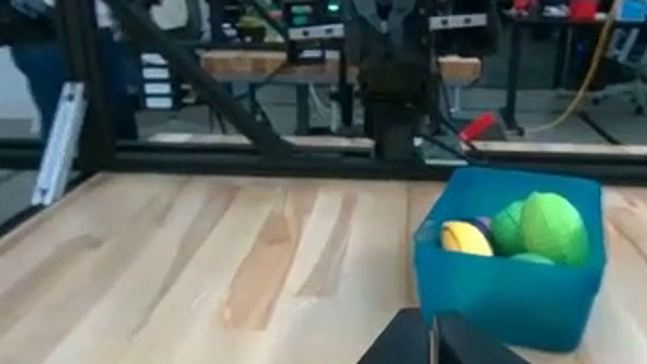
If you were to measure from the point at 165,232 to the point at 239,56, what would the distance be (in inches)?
47.82

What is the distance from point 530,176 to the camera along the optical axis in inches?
20.72

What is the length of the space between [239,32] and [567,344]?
1.689 meters

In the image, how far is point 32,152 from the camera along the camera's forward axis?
0.783 meters

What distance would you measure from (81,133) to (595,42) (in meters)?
3.701

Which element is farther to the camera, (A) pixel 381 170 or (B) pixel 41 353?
(A) pixel 381 170

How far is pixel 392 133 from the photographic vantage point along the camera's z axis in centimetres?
70.7

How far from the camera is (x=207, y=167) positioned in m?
0.747

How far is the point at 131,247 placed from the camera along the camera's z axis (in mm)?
555

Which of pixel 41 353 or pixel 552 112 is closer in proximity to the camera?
pixel 41 353

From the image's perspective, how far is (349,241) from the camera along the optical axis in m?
0.557

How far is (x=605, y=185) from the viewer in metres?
0.683

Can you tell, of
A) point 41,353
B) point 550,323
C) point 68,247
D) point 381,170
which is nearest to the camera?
point 550,323

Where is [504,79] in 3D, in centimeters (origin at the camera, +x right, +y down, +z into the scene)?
(125.7, -71.0, 416.9)

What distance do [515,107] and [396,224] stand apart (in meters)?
3.565

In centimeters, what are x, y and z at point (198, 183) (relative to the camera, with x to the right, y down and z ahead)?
(-14.0, 0.3, 71.2)

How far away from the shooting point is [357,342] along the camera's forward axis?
0.401m
